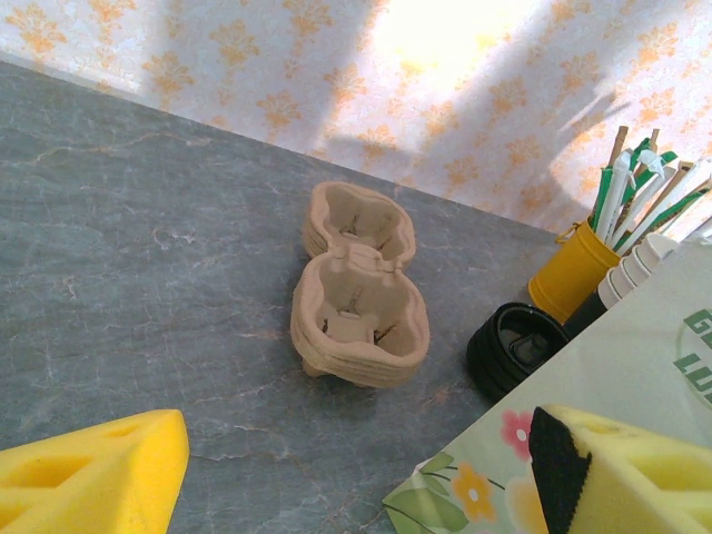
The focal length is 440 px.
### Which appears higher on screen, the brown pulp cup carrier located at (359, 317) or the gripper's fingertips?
the brown pulp cup carrier located at (359, 317)

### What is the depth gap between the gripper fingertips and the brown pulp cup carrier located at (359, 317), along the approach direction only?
approx. 25.8cm

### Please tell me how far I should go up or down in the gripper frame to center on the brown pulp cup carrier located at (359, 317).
down by 13.4cm

